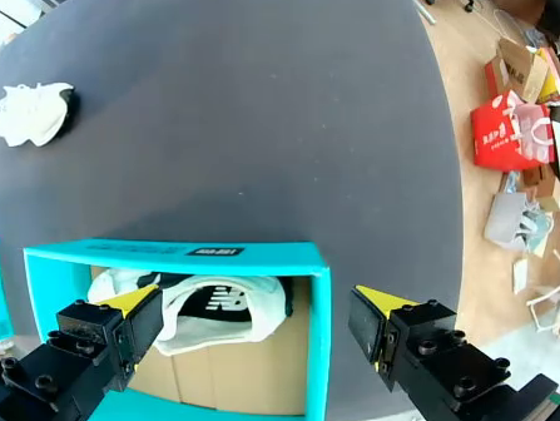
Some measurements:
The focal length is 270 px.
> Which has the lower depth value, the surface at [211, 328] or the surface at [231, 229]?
I'd say the surface at [211, 328].
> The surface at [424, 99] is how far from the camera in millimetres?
332 millimeters.
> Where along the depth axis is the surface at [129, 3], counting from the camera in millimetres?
Around 354 millimeters.
